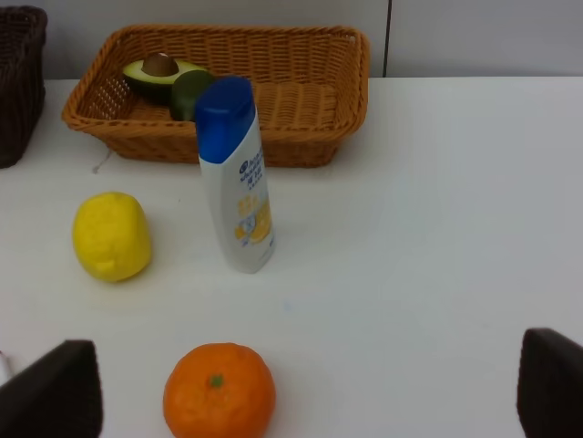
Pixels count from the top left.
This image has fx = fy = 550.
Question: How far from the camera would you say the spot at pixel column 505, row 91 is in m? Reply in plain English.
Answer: From the viewpoint of this photo, the spot at pixel column 505, row 91 is 0.614 meters away.

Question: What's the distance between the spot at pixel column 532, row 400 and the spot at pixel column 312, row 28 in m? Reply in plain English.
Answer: The Euclidean distance from the spot at pixel column 532, row 400 to the spot at pixel column 312, row 28 measures 0.538 meters.

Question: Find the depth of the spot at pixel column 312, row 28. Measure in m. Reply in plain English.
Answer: By my estimate, the spot at pixel column 312, row 28 is 0.592 meters from the camera.

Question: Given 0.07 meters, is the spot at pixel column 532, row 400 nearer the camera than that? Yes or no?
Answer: No.

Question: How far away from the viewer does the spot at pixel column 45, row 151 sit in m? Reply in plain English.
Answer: The distance between the lens and the spot at pixel column 45, row 151 is 0.606 meters.

